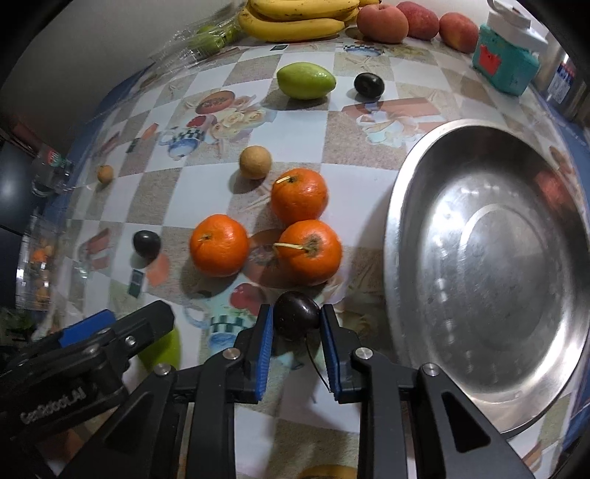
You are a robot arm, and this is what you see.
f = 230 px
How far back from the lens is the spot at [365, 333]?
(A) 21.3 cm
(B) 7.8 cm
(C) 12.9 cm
C
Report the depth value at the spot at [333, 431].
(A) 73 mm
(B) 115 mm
B
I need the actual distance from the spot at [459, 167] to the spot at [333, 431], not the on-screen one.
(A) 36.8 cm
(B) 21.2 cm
B
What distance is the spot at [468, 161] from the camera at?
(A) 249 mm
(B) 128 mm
B
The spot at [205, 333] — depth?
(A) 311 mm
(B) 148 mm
B
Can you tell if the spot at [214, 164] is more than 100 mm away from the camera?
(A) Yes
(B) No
A
